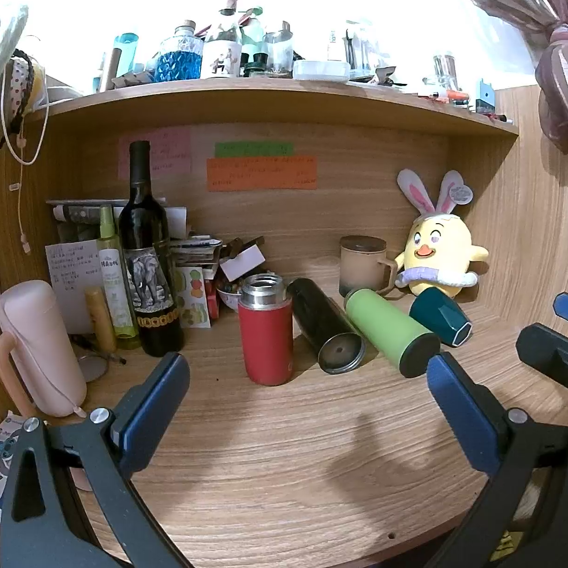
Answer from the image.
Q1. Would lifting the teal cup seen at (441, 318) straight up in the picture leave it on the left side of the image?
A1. No

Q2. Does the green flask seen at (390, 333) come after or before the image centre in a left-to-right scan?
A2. After

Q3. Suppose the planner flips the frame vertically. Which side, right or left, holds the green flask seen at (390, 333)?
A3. Right

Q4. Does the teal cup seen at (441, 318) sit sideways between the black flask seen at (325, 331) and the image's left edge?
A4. No

